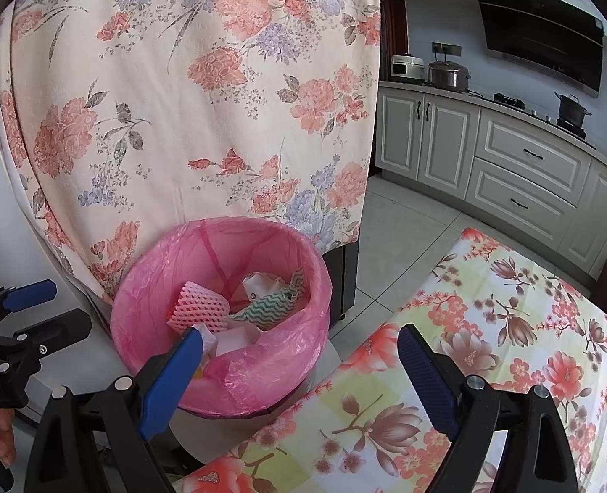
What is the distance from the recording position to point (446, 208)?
1.586 metres

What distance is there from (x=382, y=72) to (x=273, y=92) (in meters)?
1.963

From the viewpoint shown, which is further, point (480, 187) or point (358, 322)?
point (480, 187)

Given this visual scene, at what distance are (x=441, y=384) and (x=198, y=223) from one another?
13.18 inches

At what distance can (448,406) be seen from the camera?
0.197ft

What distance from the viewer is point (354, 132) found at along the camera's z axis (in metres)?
0.539

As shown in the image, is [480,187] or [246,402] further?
[480,187]

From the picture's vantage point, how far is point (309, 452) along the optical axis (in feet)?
0.581

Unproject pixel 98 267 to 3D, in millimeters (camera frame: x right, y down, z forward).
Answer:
(-283, 24, 275)

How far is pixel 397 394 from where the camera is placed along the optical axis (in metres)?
0.212

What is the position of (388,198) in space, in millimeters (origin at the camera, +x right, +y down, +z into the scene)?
(599, -345, 1742)

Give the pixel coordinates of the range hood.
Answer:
[544, 29]

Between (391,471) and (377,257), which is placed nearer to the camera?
(391,471)

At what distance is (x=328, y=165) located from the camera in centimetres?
54.1

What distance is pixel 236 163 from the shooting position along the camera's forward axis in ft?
1.292

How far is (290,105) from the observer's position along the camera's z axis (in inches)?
16.29

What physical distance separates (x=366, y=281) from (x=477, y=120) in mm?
1173

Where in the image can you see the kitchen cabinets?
[527,159]

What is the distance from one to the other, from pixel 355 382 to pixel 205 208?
34.1 cm
